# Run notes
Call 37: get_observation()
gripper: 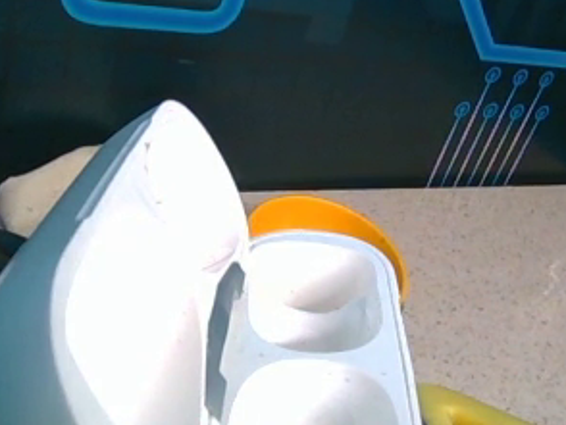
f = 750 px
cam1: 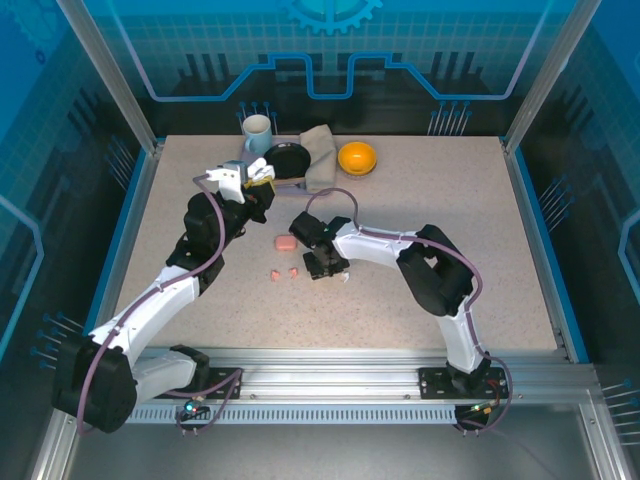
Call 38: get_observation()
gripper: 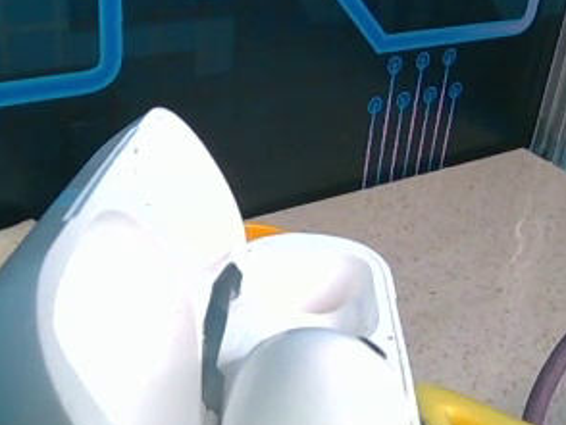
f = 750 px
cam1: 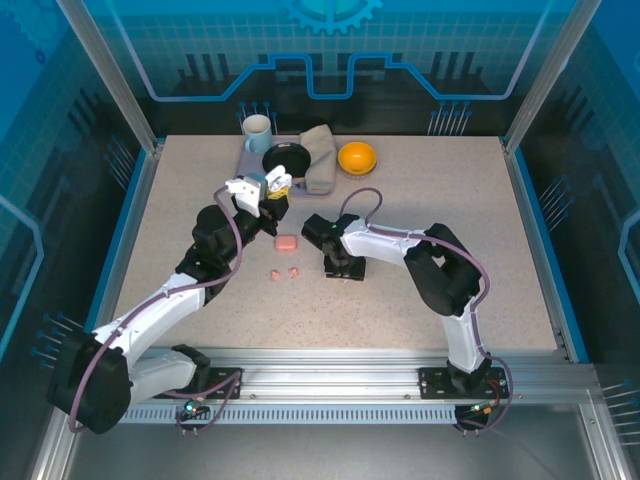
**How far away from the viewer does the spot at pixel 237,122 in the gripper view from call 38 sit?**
63.9 cm.

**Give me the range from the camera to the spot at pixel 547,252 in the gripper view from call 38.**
68.1 cm.

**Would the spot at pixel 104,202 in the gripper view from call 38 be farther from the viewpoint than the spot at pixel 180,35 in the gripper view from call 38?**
No.

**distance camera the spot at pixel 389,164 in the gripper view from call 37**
71.9 cm.

